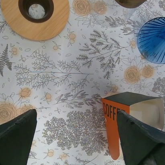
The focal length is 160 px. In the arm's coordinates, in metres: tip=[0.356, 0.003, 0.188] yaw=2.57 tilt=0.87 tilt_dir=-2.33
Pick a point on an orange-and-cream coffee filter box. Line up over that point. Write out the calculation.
Orange-and-cream coffee filter box: at (137, 111)
Going straight down, the gripper lands at: (57, 100)
Gap right in the picture ≈ 0.105 m
Gap up in the picture ≈ -0.008 m
Picture right, in the arm's axes = (cos(yaw), sin(yaw)) = (cos(2.57), sin(2.57)) = (-0.841, 0.541)
Picture up, in the arm's axes = (-sin(yaw), cos(yaw)) = (-0.541, -0.841)
Move = gap right × picture right + gap up × picture up = 0.105 × (-0.841, 0.541) + (-0.008) × (-0.541, -0.841) = (-0.084, 0.064) m
Goal = tip + move = (0.356, 0.003) + (-0.084, 0.064) = (0.272, 0.067) m
Distance to move = √((-0.084)² + 0.064²) = 0.106 m
Already lined up (within 0.02 m)? 0.106 ≥ 0.02, so no
